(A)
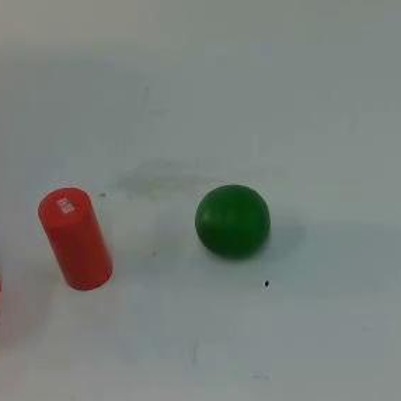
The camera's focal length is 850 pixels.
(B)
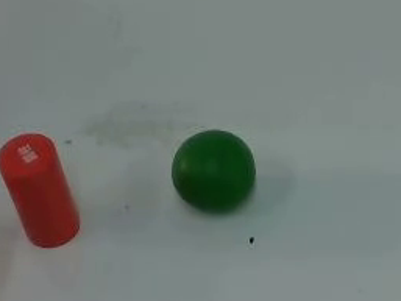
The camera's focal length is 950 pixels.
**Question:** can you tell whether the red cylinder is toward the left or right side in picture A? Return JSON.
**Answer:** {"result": "left"}

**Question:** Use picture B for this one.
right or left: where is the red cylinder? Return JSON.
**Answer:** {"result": "left"}

